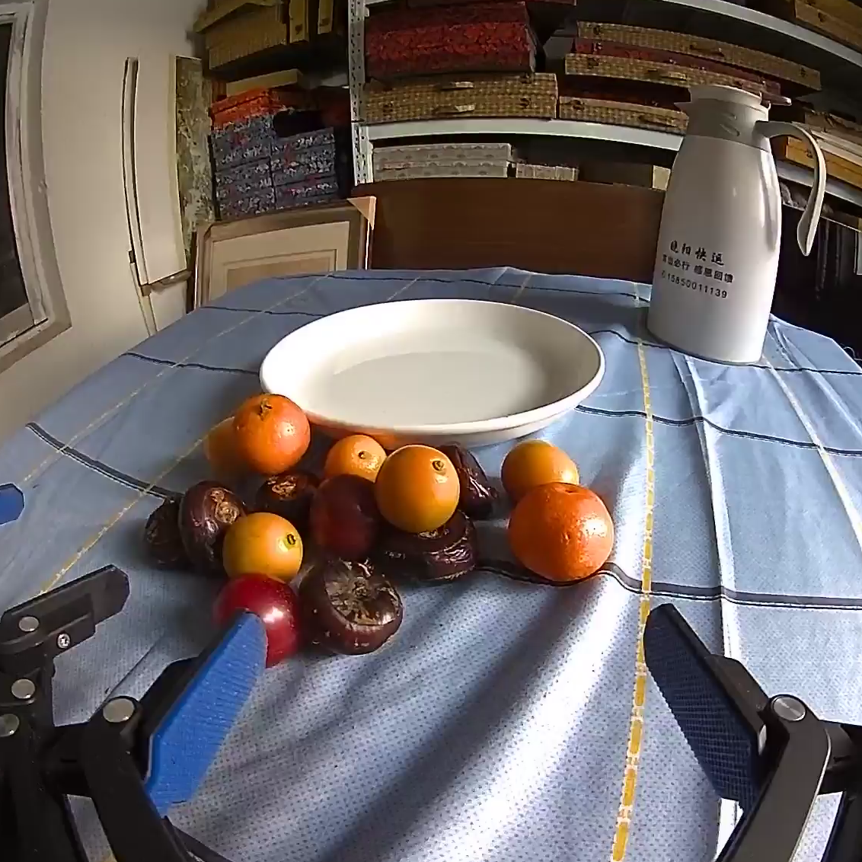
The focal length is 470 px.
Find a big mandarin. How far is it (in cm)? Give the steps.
Position in the image: (562, 531)
Opposite edges: (508, 531), (613, 531)
Apparent size = 613 - 508 = 105 px
Real size ≈ 4.6 cm
Depth = focal length * real size / apparent size = 470 * 4.6 / 105 = 20.6 cm
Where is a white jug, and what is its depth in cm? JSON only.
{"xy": [719, 236], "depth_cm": 35.5}
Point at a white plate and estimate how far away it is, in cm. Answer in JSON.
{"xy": [406, 370], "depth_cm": 37.4}
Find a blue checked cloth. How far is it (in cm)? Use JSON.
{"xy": [431, 790], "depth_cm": 13.1}
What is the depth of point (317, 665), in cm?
17.4
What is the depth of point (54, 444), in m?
0.315
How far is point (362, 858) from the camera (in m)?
0.109
